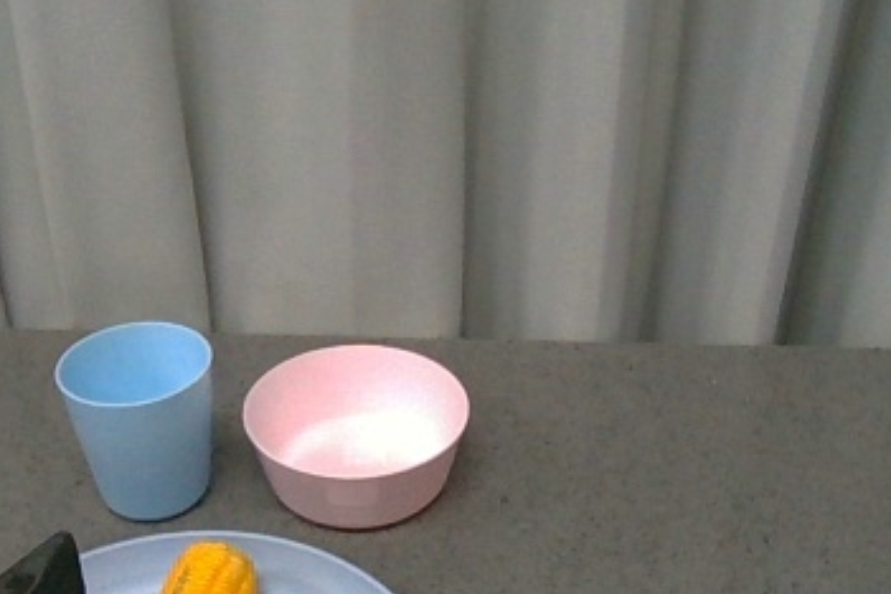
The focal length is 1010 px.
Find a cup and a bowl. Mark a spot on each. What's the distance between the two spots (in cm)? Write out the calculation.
Cup: pixel (145, 369), depth ≈ 54.1 cm
Bowl: pixel (354, 427), depth ≈ 58.6 cm
Gap in the image plane ≈ 11.5 cm
Depth gap = 58.6 − 54.1 = 4.5 cm
Distance = √(gap in the image plane² + depth gap²) = √(11.5² + 4.5²) = 12.3 cm
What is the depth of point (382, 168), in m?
0.622
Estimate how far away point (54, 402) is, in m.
0.620
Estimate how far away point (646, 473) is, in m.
0.557
